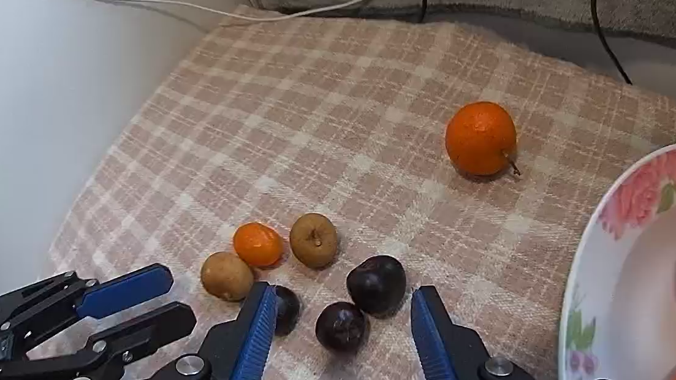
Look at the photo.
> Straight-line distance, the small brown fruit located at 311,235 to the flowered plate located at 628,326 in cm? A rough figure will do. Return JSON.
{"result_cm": 16}
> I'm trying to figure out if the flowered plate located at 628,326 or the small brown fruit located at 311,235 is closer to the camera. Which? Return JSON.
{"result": "flowered plate"}
